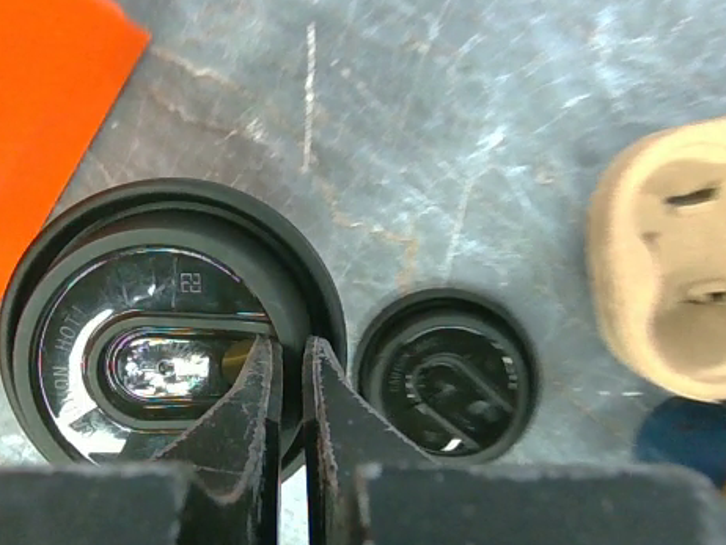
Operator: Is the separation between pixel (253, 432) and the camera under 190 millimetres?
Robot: yes
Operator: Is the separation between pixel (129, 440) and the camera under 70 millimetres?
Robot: no
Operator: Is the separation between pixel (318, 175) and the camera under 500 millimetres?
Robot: yes
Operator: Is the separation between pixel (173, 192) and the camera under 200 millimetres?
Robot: yes
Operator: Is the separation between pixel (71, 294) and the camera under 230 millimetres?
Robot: yes
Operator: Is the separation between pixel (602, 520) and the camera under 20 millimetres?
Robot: no
